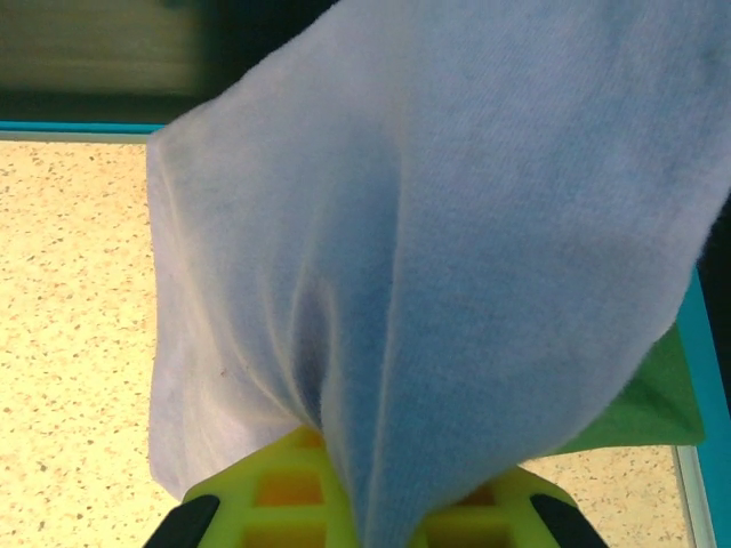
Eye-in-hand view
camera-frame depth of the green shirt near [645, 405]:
315 mm
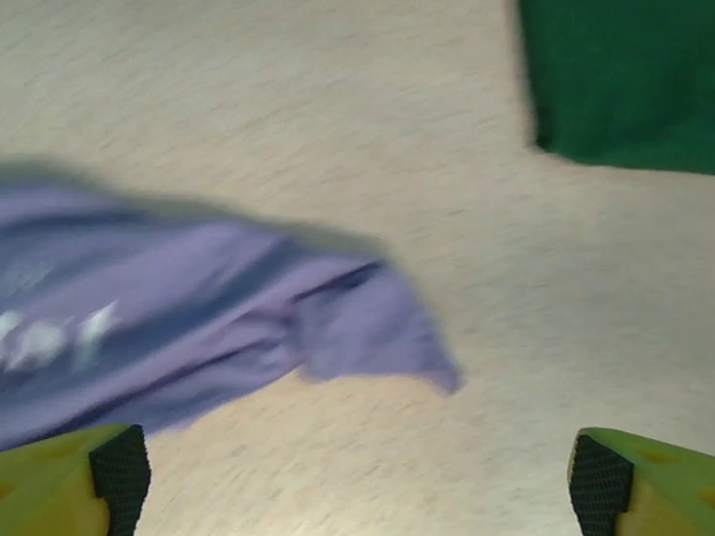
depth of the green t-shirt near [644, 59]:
519 mm
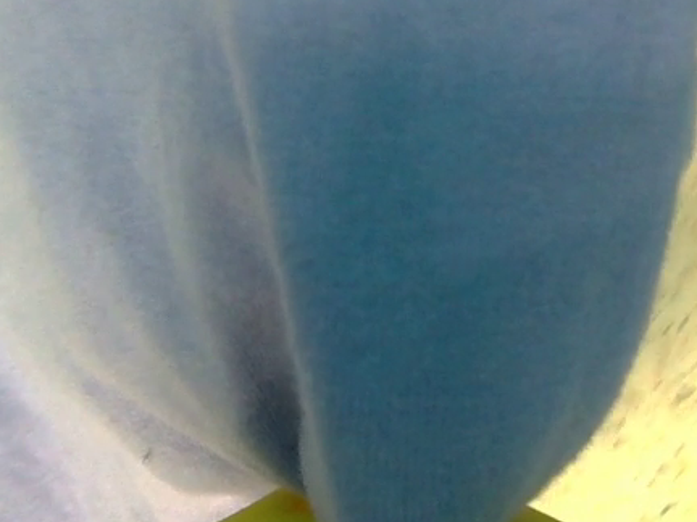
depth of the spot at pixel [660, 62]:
182 mm
